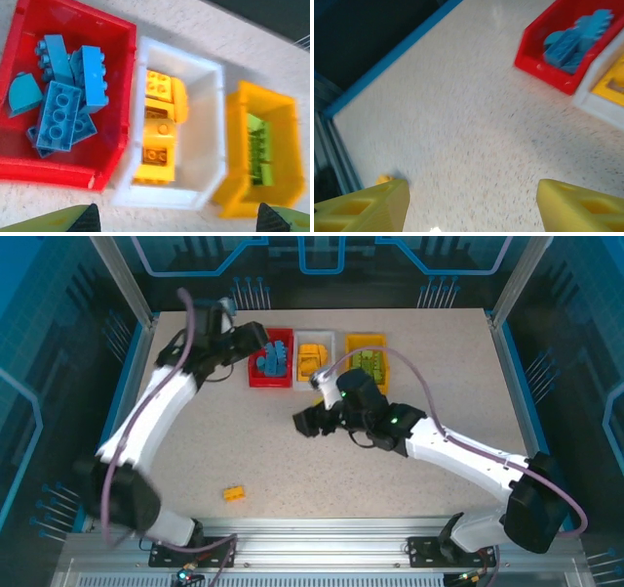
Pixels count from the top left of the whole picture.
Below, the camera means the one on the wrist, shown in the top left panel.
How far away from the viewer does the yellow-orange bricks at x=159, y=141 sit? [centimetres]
35.4 centimetres.
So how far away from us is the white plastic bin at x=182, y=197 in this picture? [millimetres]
359 millimetres.
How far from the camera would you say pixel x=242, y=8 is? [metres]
0.553 metres.
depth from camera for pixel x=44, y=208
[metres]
0.322 metres.
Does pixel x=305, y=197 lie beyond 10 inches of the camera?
Yes.
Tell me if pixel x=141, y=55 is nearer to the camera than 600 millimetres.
Yes.
